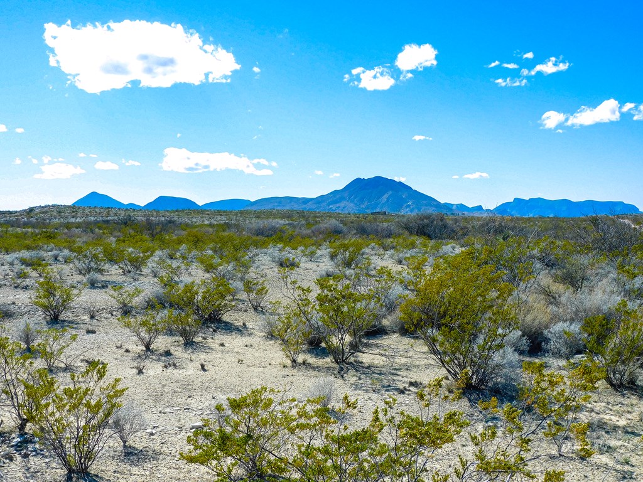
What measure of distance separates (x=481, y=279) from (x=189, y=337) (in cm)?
595

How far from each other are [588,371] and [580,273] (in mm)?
8124

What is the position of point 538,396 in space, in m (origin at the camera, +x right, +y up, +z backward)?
(2.58, -1.85, -4.55)

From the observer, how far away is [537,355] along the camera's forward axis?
277 inches

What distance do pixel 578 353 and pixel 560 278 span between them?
467 centimetres

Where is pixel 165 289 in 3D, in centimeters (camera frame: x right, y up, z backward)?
(-443, -136, -1086)

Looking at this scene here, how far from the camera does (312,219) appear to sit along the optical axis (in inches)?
1848

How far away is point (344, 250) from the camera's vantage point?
17562 mm

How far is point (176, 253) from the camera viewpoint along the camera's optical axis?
1878 cm

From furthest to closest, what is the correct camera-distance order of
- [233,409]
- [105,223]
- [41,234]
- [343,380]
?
[105,223], [41,234], [343,380], [233,409]

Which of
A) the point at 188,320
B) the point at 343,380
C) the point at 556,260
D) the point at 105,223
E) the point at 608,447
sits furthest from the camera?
the point at 105,223

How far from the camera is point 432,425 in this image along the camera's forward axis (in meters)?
2.97

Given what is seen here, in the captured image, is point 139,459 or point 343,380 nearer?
point 139,459

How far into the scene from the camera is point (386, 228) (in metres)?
30.9

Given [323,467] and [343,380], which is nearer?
[323,467]

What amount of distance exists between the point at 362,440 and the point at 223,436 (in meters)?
1.12

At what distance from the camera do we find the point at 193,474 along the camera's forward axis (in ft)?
12.5

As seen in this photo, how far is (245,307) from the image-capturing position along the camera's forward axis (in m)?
11.2

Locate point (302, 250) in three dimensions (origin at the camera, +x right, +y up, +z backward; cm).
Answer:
(-108, -51, -2153)

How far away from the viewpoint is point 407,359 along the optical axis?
7148 mm

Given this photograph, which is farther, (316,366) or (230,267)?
(230,267)

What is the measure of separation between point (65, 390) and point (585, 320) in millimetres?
7147

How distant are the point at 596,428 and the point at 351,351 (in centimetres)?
388
